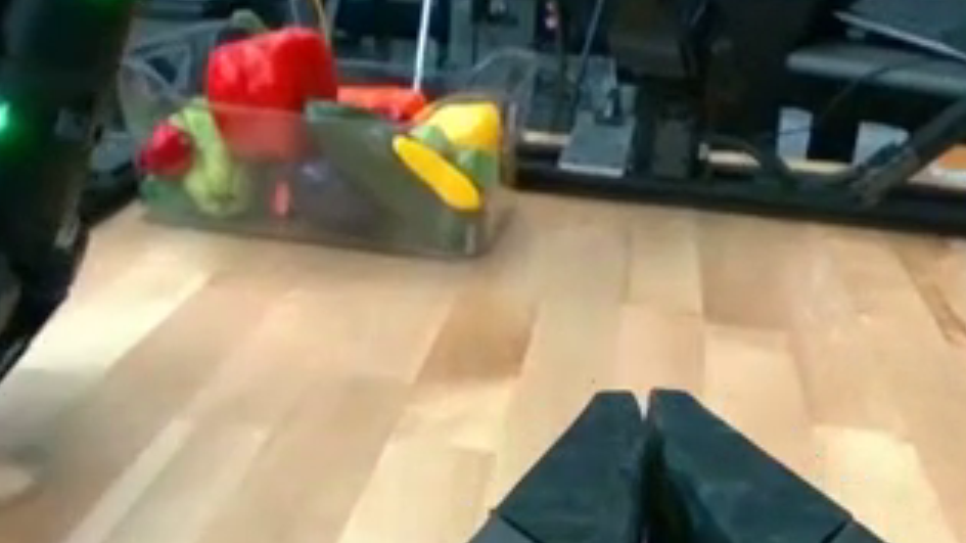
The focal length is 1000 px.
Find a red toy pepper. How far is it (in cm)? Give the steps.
Position in the image: (271, 75)
Opposite edges: (271, 32), (271, 161)
Size in the image = 161 - 32 = 129 px
Physical size: about 8.0 cm
Depth = focal length * physical size / size in the image = 1000 * 8.0 / 129 = 62.0 cm
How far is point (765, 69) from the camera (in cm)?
107.2
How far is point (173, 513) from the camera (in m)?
0.366
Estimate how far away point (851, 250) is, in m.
0.691
